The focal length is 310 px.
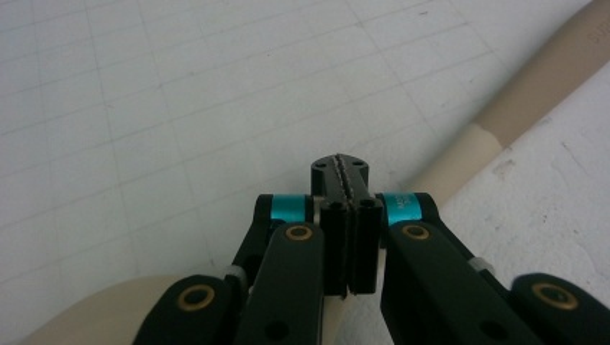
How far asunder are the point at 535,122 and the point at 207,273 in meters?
0.136

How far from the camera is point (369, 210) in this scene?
0.240ft

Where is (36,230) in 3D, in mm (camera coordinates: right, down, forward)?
(-91, 20, 106)

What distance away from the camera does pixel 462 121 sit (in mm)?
123

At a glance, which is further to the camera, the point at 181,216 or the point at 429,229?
the point at 181,216

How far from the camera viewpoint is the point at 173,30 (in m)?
0.141

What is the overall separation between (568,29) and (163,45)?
0.182 m

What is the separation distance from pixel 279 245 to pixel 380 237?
0.026m

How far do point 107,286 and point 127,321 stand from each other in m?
0.019

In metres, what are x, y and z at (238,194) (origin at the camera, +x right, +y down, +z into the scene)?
(-0.024, 0.008, 0.110)

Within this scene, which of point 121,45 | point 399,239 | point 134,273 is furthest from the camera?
point 121,45

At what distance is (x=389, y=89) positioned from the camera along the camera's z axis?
129 mm

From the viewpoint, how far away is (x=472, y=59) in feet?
0.445

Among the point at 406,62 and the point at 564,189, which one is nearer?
the point at 564,189

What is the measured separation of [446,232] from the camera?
3.01 inches

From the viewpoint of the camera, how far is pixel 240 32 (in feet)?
0.464

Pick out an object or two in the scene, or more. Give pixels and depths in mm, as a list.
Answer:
- spatula (518, 92): 127 mm

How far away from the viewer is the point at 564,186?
0.113m
